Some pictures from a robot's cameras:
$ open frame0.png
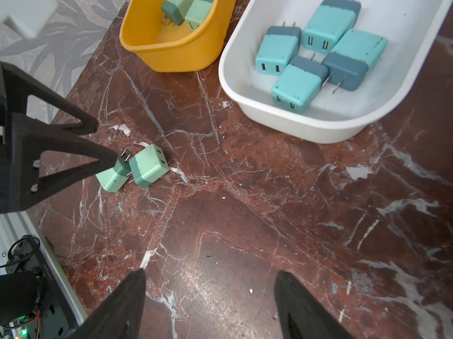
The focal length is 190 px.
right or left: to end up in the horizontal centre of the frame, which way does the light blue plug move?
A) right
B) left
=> B
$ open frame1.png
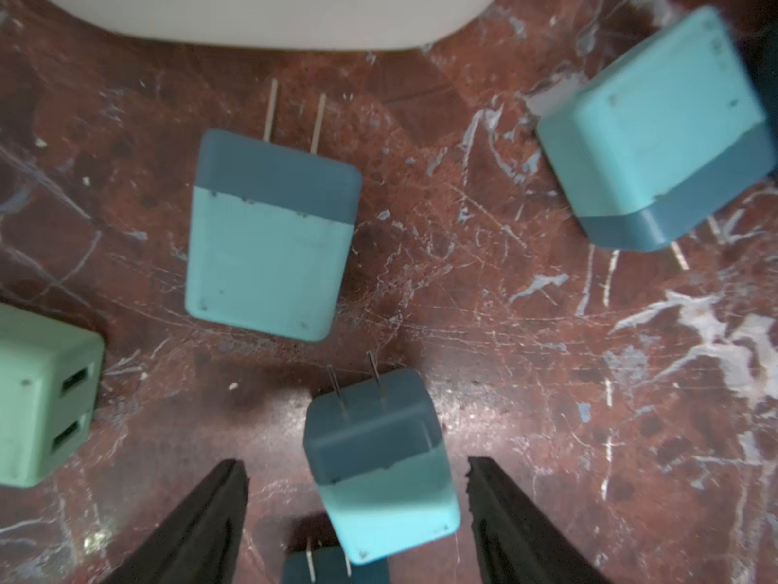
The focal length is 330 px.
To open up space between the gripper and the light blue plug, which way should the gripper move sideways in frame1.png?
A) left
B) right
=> B
